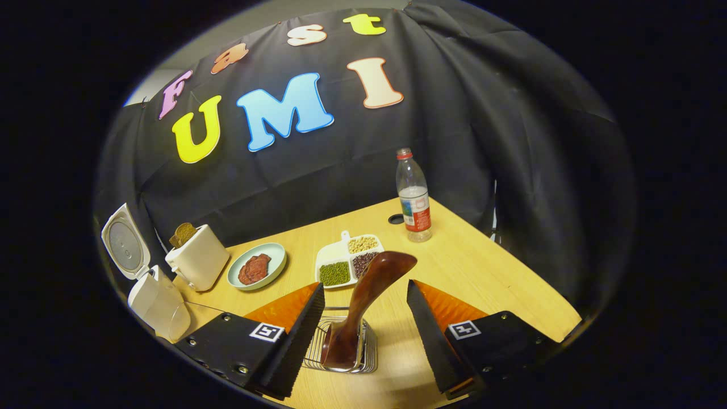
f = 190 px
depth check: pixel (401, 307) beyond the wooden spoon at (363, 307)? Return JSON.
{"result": true}
